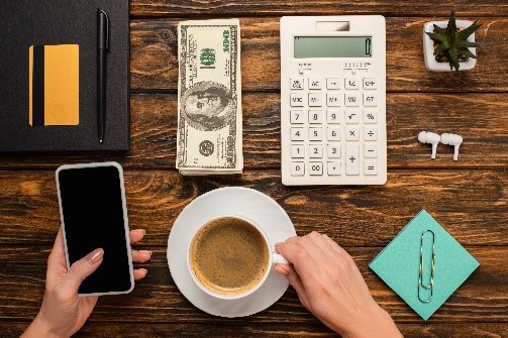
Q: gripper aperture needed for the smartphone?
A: 67mm.
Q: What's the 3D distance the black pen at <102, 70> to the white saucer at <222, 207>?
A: 194mm.
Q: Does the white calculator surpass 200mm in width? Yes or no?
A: No.
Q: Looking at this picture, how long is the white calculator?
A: 177mm.
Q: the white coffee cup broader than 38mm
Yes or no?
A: Yes.
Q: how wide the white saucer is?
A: 138mm.
